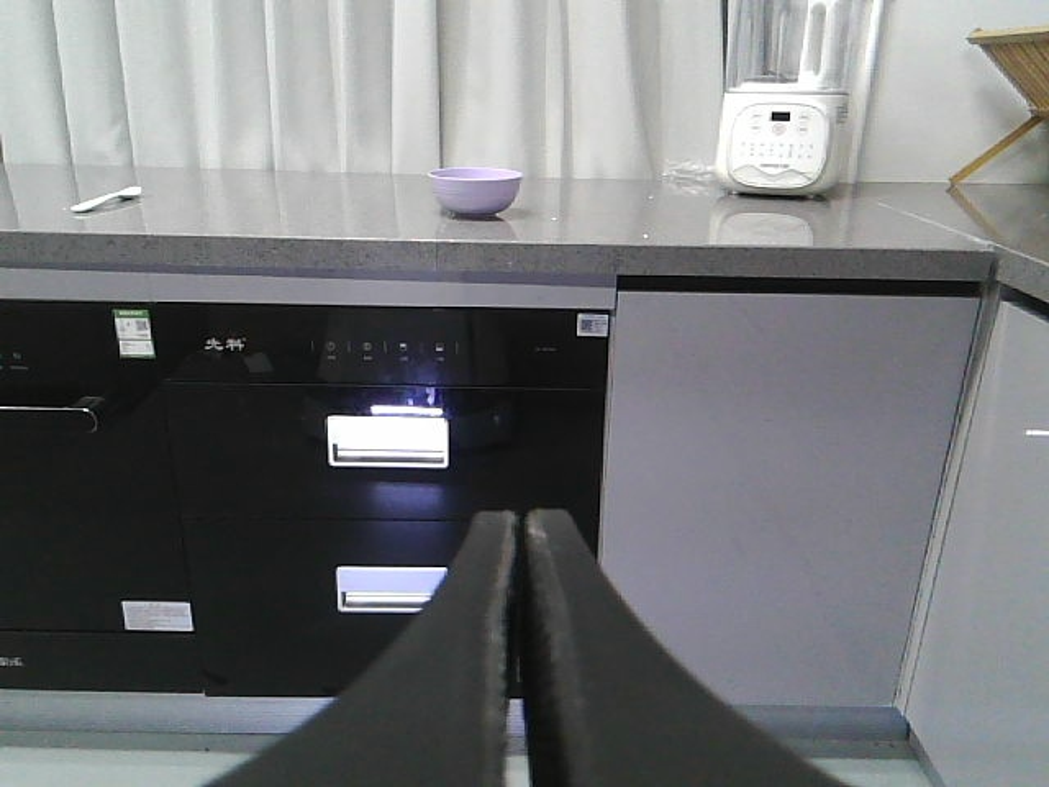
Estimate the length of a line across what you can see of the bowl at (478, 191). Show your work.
Physical span: about 11.4 cm
Edges: (433, 191), (517, 191)
Span in pixels = 517 - 433 = 84 px
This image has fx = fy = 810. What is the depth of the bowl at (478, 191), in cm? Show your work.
Distance = focal length * physical span / span in pixels = 810 * 11.4 / 84 = 109.9 cm
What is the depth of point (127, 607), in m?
1.191
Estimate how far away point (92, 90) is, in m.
1.538
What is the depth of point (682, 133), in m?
1.573
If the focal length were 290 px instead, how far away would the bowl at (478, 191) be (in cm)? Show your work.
Distance = focal length * physical span / span in pixels = 290 * 11.4 / 84 = 39.4 cm
